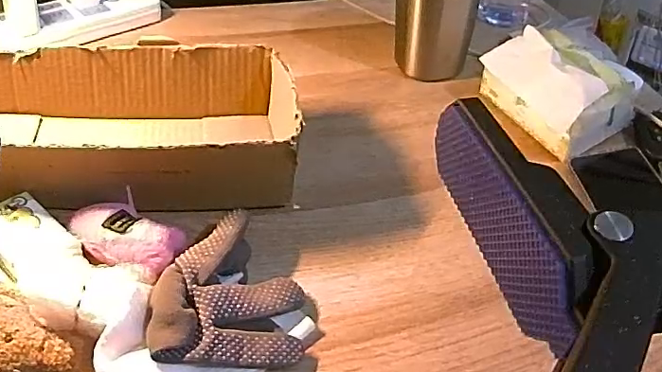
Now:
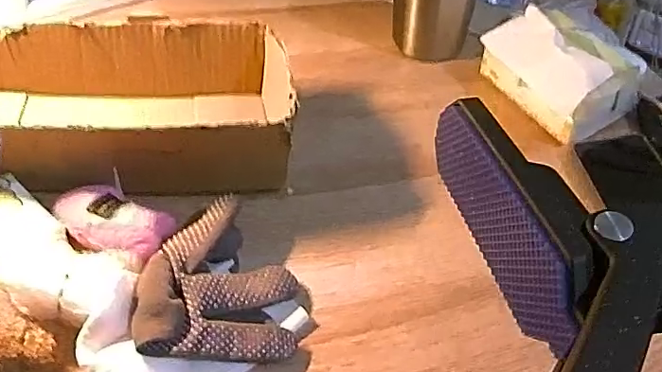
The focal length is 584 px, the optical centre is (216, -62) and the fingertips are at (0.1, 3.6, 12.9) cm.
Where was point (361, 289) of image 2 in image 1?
[364, 298]
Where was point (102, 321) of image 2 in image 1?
[118, 330]
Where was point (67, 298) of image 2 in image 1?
[84, 309]
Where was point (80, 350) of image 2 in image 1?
[97, 358]
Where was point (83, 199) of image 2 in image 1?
[98, 215]
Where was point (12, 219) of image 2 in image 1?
[30, 234]
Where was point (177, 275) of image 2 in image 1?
[189, 286]
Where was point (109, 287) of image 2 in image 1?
[124, 298]
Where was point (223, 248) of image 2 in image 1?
[233, 261]
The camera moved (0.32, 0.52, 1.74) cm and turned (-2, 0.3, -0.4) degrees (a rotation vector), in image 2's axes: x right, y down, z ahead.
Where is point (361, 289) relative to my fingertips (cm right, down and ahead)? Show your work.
Same point in image 1: (364, 298)
Lens distortion: too large to triangulate
Estimated depth ~ 28.7 cm
Right of the camera ~ 8.4 cm
Down from the camera ~ 20.4 cm
Offset = (right, down, depth) - fingertips = (8.4, 20.4, 28.7) - (0.1, 3.6, 12.9) = (8.3, 16.8, 15.8) cm
Between the fingers? no
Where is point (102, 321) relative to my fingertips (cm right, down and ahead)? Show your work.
Same point in image 1: (118, 330)
Lens distortion: too large to triangulate
Estimated depth ~ 24.4 cm
Right of the camera ~ -5.7 cm
Down from the camera ~ 19.3 cm
Offset = (right, down, depth) - fingertips = (-5.7, 19.3, 24.4) - (0.1, 3.6, 12.9) = (-5.8, 15.7, 11.5) cm
Between the fingers? no
